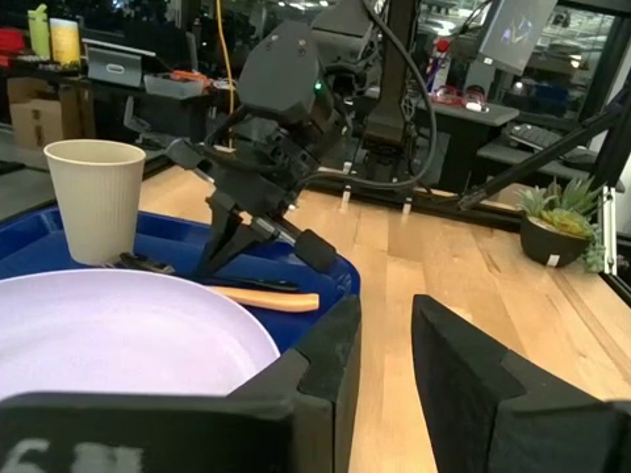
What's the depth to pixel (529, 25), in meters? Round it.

It's about 0.91 m away.

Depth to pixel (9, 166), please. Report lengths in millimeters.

Looks like 2943 mm.

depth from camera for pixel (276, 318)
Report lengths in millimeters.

Pixel (276, 318) sits about 411 mm away.

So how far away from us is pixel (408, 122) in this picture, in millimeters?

Close to 686 mm.

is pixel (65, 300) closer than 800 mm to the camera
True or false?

true

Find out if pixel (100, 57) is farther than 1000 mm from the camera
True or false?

true

